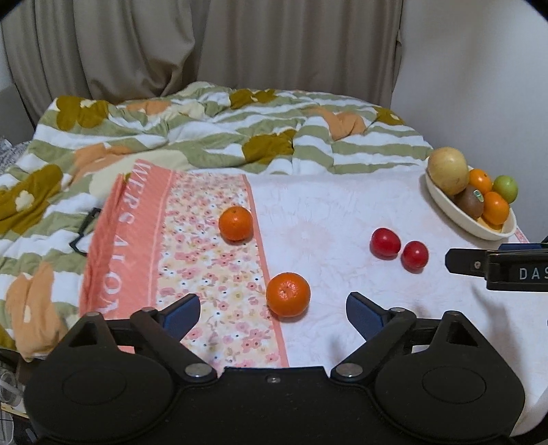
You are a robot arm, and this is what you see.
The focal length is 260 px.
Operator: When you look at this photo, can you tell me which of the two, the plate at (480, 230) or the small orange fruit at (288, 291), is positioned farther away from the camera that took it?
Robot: the plate
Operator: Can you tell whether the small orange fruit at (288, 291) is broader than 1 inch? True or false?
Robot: true
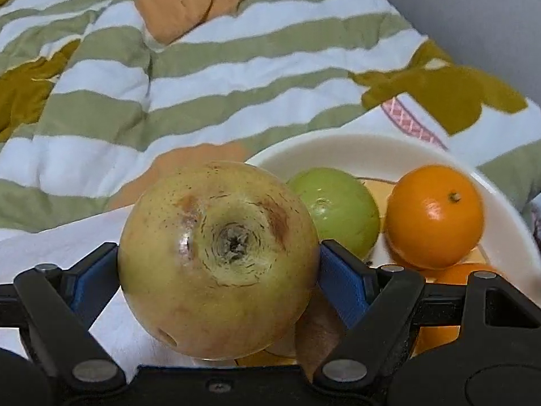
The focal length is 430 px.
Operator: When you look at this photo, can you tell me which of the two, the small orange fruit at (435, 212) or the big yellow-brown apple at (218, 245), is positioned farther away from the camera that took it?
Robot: the small orange fruit
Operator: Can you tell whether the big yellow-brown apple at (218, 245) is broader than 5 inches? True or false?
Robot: false
